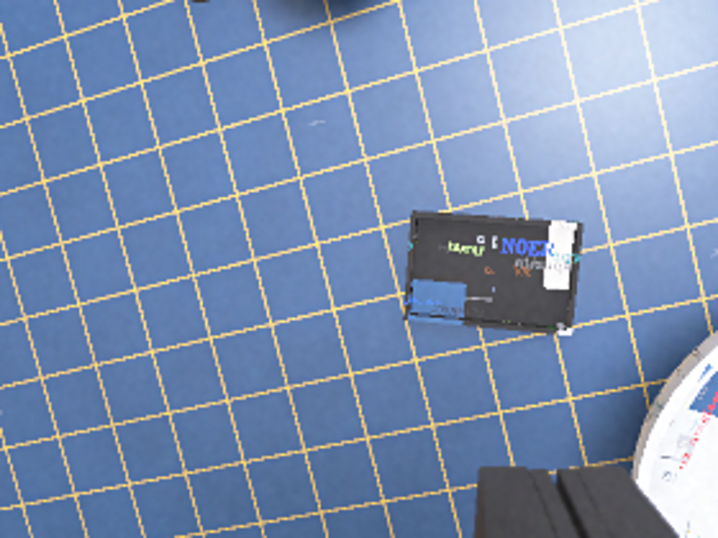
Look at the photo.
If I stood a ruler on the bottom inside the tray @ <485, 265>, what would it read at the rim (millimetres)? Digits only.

8

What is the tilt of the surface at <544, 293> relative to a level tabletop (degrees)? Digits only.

0

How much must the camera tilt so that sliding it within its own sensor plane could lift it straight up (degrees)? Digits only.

78

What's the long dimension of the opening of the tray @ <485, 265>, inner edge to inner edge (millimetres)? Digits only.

72

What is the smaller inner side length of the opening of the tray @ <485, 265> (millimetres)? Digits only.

46

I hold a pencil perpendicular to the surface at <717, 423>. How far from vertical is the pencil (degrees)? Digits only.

36

